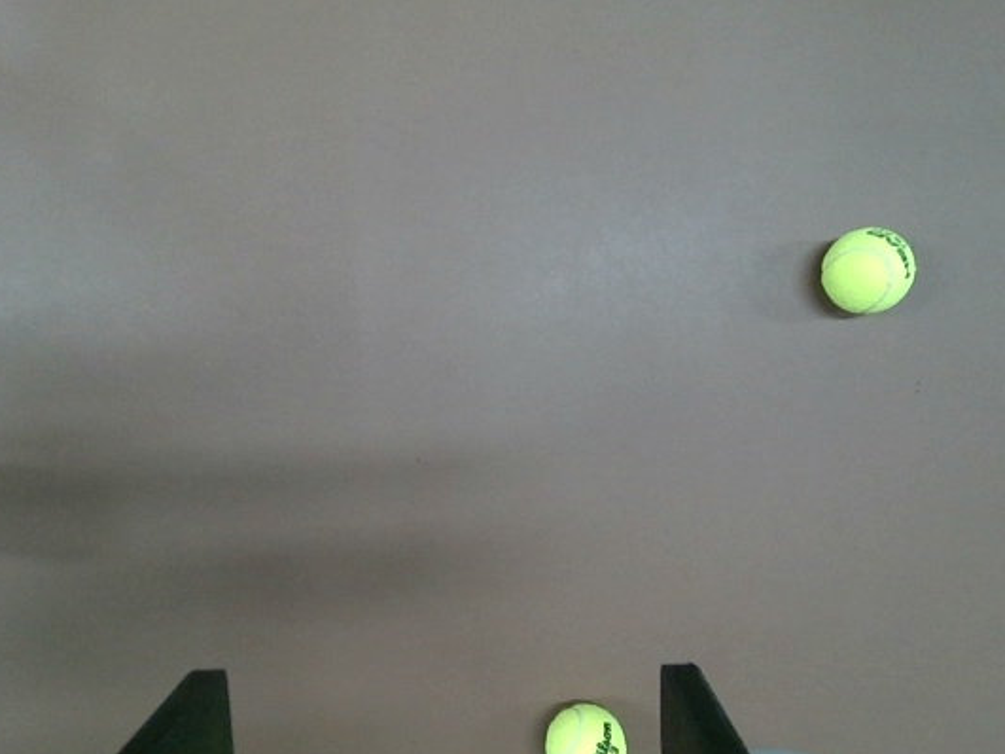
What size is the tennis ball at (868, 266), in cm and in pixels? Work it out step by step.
True size: about 6.5 cm
Edge pixels: (868, 228), (868, 313)
Size in the image = 313 - 228 = 85 px
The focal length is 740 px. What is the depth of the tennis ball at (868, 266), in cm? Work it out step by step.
Distance = focal length * true size / size in the image = 740 * 6.5 / 85 = 56.6 cm
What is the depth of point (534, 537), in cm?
63.7
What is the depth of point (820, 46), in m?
0.59
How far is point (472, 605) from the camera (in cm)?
64.4
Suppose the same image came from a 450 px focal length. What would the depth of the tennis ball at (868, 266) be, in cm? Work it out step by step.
Distance = focal length * true size / size in the image = 450 * 6.5 / 85 = 34.4 cm
